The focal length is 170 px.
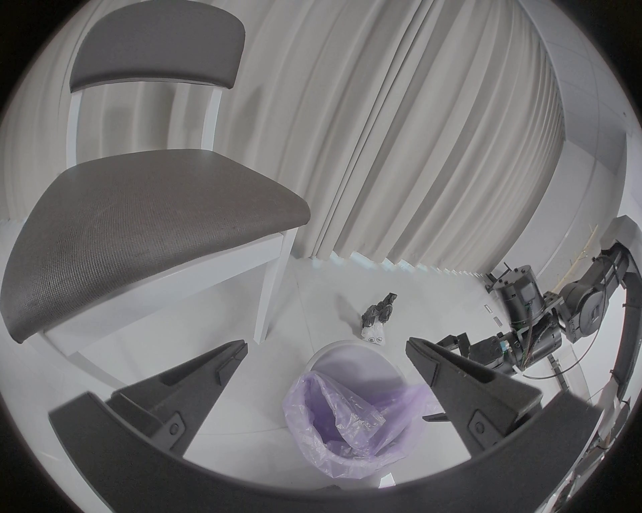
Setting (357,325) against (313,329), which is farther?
(357,325)

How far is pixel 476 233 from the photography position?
1.228 meters

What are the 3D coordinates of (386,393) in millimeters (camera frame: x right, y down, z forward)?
(131, 277, 283)

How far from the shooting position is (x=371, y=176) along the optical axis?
733mm

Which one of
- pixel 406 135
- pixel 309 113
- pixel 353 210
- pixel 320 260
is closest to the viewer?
pixel 309 113

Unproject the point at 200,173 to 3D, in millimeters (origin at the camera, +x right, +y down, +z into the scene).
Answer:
(-178, -124, 207)

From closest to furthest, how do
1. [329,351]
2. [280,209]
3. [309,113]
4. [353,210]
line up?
1. [280,209]
2. [329,351]
3. [309,113]
4. [353,210]

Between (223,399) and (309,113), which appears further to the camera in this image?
(309,113)

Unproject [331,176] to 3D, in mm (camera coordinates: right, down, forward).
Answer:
(39, -307, 620)

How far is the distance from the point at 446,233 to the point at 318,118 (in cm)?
119.3

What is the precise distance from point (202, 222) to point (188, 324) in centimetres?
48.3

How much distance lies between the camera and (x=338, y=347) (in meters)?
0.317

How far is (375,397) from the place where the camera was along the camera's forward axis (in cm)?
28.9

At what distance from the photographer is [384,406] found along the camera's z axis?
0.254 m

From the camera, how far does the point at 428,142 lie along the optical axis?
66.0cm

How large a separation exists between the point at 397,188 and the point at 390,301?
0.583 m

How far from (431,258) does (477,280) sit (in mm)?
1403

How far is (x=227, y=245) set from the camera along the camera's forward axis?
14.9 centimetres

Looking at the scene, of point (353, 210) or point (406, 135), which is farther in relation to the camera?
point (353, 210)

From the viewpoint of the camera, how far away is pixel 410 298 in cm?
95.6

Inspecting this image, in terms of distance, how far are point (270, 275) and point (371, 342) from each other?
1.687ft

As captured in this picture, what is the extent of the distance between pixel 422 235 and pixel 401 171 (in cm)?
53.6

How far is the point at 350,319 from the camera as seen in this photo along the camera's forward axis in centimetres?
68.3
